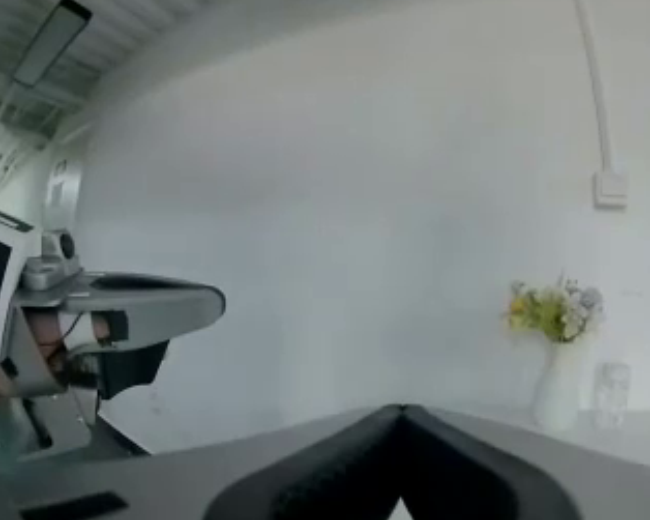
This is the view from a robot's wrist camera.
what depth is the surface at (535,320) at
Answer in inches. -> roughly 21.6 in
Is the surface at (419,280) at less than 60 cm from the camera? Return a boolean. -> false
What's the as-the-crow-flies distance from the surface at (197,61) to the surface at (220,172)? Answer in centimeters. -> roughly 76.8 cm
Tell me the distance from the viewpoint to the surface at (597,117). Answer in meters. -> roughly 0.597 m
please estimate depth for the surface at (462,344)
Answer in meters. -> roughly 0.759 m
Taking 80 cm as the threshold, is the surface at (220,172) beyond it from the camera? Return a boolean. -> true
